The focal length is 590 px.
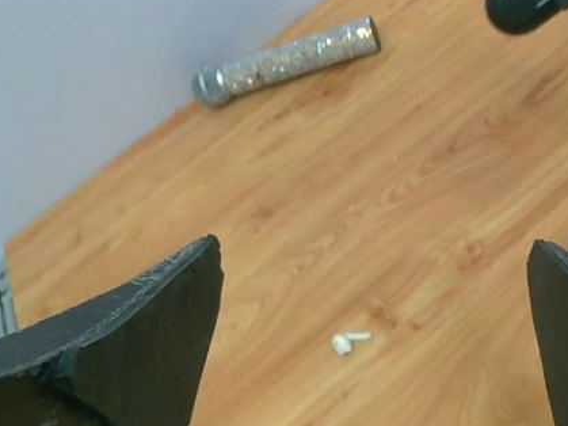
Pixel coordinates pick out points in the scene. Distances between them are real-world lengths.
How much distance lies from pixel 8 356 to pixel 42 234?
0.72m

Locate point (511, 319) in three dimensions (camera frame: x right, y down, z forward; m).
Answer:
(0.171, 0.081, 0.424)

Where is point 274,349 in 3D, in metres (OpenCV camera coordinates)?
(-0.006, 0.116, 0.516)

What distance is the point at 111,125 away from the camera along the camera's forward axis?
753 millimetres

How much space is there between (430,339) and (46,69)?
50.6 cm

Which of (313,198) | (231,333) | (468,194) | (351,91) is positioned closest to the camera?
(468,194)

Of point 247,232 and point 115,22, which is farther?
point 115,22

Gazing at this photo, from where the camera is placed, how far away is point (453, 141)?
535 millimetres

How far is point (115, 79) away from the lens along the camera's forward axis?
0.72m

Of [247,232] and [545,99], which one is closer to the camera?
[545,99]

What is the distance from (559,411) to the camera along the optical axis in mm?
118

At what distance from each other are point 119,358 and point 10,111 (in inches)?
26.43

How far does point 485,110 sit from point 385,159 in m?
0.11

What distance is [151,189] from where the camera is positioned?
2.332ft

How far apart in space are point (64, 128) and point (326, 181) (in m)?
0.34

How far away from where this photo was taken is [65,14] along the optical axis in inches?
25.70

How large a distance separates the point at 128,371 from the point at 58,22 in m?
0.64

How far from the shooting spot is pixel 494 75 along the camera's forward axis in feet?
1.81

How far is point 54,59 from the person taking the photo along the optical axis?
2.222 feet

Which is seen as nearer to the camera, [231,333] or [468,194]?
[468,194]

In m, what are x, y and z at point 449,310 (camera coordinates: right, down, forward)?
(0.131, 0.077, 0.453)

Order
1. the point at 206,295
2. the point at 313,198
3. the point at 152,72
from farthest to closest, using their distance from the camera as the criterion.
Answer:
the point at 152,72 > the point at 313,198 > the point at 206,295

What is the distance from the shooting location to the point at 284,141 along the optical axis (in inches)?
25.44
